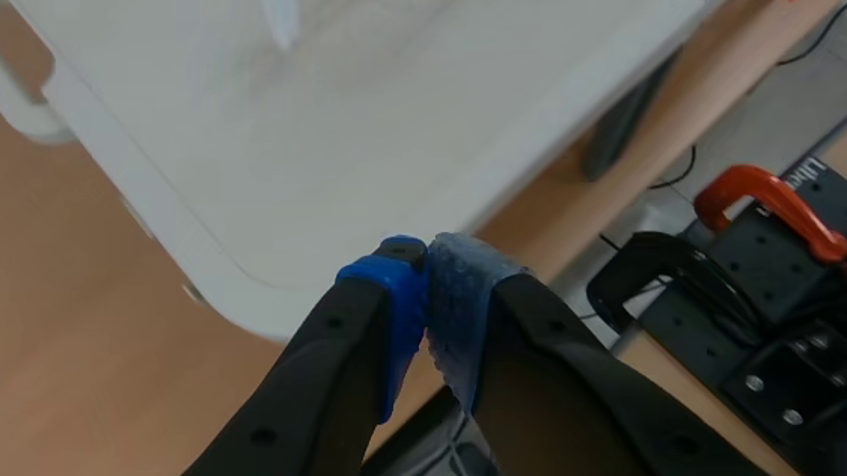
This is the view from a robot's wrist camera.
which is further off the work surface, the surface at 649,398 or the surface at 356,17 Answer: the surface at 649,398
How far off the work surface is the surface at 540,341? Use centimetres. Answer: roughly 16.9 cm
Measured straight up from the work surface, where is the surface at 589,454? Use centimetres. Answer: roughly 17.7 cm
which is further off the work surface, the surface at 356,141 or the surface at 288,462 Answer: the surface at 288,462
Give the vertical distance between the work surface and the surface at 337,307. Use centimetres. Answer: roughly 16.4 cm
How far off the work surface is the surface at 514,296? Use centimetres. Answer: roughly 15.9 cm
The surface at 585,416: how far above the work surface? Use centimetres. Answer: roughly 17.8 cm
